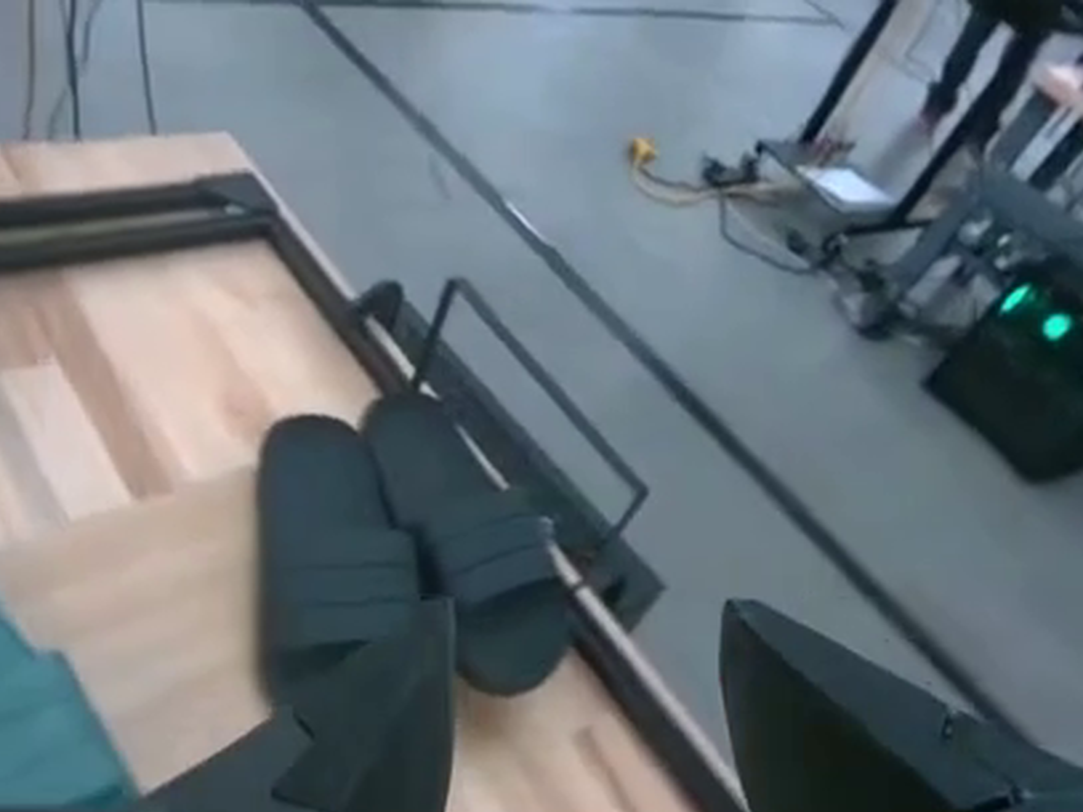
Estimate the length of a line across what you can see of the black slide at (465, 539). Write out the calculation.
Real size ≈ 7.7 cm
Edge pixels: (422, 558), (530, 512)
Apparent size = sqrt((530 - 422)^2 + (558 - 512)^2) = 117 px
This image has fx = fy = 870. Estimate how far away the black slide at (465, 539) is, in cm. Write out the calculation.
Depth = focal length * real size / apparent size = 870 * 7.7 / 117 = 57.3 cm
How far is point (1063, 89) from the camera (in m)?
2.46
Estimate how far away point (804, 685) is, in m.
0.08
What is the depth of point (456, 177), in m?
2.69
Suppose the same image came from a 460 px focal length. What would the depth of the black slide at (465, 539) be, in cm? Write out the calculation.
Depth = focal length * real size / apparent size = 460 * 7.7 / 117 = 30.3 cm
